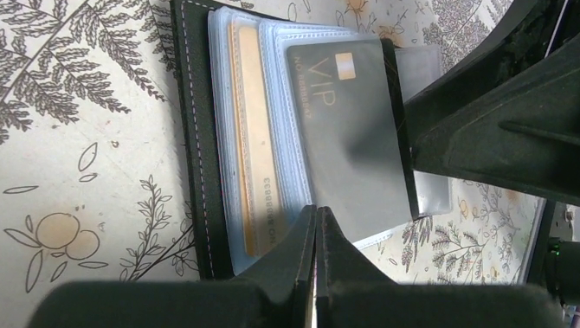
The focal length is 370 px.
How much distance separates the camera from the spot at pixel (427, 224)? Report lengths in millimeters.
Somewhere near 227 millimeters.

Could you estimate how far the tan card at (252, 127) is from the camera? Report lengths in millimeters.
Somewhere near 135 millimeters.

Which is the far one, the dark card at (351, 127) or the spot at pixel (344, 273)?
The dark card at (351, 127), it's more distant.

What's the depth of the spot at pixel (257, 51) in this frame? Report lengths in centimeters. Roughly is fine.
Depth: 14 centimeters.

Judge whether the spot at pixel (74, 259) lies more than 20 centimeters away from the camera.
No

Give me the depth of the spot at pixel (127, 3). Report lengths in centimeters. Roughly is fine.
The camera is 13 centimeters from the spot at pixel (127, 3).

